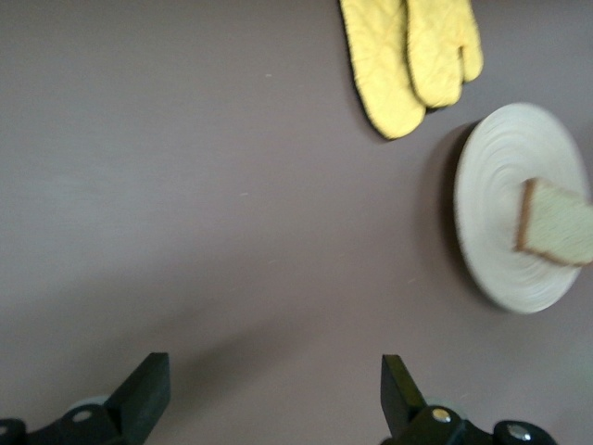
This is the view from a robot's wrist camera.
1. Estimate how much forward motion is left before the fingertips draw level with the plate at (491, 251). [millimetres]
345 millimetres ahead.
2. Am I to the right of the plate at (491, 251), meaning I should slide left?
No
